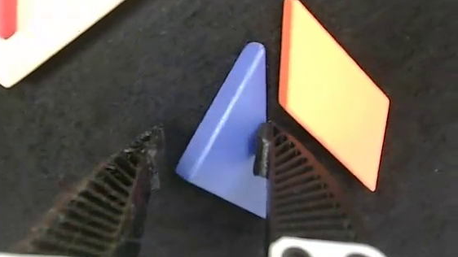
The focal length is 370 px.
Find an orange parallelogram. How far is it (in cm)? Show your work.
Pixel: (332, 93)
Endpoints: (299, 122), (359, 67)
Size in pixels = √((359 - 299)² + (122 - 67)²) = 81 px
Real size ≈ 2.6 cm
Depth = focal length × real size / size in pixels = 370 × 2.6 / 81 = 11.9 cm
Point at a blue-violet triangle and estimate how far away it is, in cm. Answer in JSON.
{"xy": [231, 133], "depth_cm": 12.0}
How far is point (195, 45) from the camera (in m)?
0.114
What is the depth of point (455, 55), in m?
0.122
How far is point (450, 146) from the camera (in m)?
0.135
